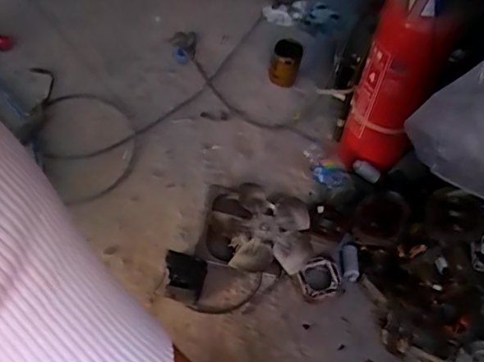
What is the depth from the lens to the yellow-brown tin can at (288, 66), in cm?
120.7
